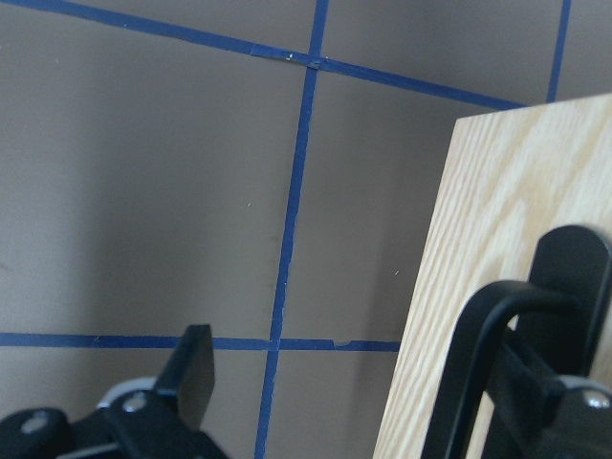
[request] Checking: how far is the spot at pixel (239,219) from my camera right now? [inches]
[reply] about 14 in
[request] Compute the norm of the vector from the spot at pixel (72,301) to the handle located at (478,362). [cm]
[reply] about 31 cm
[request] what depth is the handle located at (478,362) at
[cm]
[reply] about 13 cm
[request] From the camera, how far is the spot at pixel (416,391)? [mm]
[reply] about 213 mm
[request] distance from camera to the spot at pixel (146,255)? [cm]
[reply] about 34 cm
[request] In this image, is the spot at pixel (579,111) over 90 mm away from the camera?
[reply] yes
